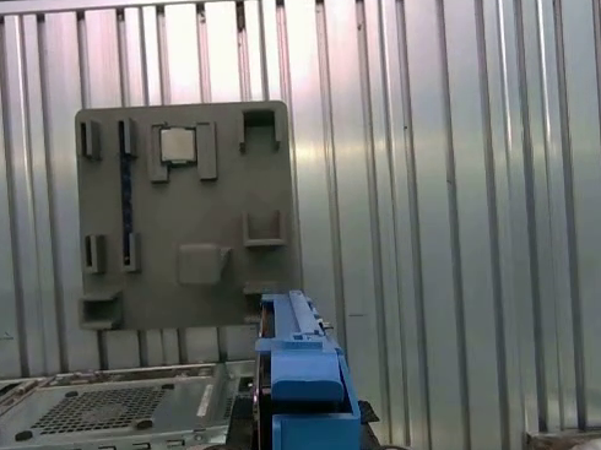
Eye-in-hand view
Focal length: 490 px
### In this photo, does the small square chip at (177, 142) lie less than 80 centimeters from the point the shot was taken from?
yes

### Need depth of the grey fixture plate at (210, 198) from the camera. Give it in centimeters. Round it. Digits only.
47

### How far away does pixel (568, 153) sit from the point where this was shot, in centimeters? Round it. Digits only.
51

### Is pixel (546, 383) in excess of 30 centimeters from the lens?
yes

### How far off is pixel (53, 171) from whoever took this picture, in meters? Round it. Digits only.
0.47

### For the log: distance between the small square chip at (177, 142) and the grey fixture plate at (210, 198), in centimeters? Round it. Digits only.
6

